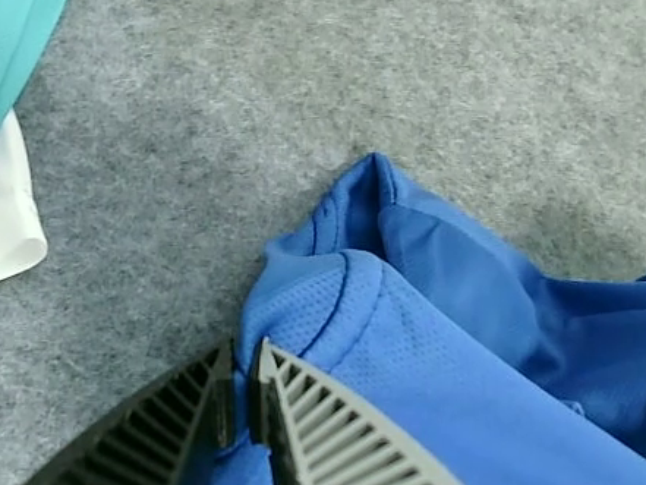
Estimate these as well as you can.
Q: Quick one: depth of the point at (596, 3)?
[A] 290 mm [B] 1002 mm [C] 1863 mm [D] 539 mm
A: [A]
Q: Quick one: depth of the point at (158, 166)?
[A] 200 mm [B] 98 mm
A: [A]
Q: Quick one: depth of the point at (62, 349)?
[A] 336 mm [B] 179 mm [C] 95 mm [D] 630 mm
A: [B]
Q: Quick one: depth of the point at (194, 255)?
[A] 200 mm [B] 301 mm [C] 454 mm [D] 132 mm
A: [A]
